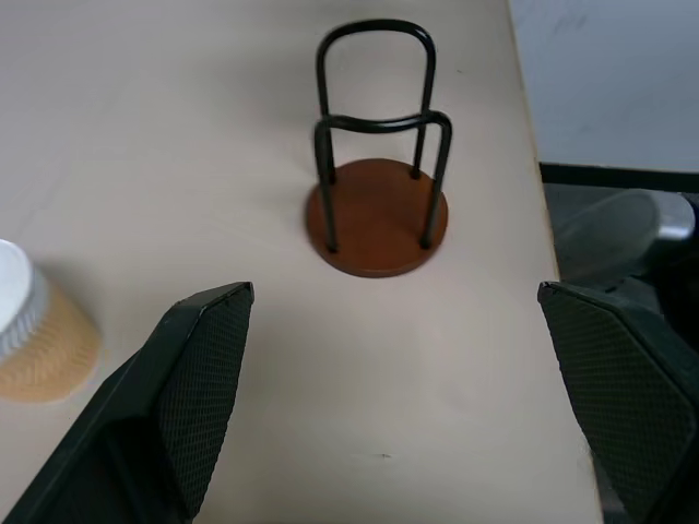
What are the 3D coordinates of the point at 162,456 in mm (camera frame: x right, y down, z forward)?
(-27, 28, 61)

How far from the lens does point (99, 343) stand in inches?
10.57

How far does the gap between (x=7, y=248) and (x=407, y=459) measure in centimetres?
23.0

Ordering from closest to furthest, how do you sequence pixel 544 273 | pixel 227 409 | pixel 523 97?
pixel 227 409 → pixel 544 273 → pixel 523 97

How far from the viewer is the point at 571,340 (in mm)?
90

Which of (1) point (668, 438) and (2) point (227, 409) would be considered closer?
(1) point (668, 438)

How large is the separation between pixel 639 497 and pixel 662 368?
2.2 cm

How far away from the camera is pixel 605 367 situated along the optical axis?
0.077 metres

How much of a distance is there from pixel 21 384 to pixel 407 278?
225mm

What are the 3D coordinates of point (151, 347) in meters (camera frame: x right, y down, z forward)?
(-0.032, 0.013, 0.068)

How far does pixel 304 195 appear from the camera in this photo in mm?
327

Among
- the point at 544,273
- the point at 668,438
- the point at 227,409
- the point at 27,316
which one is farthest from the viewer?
the point at 544,273

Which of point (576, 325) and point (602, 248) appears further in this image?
point (602, 248)

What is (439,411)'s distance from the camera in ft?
0.807

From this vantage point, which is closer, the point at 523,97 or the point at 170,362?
the point at 170,362

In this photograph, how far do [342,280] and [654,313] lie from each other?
22.5 centimetres

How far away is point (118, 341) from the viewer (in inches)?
10.65

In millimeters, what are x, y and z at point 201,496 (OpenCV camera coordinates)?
(-25, 39, 72)

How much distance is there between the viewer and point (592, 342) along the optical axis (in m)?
0.081

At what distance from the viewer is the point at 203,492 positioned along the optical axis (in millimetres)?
72

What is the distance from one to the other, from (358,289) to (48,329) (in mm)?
174

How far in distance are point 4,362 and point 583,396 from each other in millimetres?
235

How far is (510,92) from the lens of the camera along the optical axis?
38.5 cm
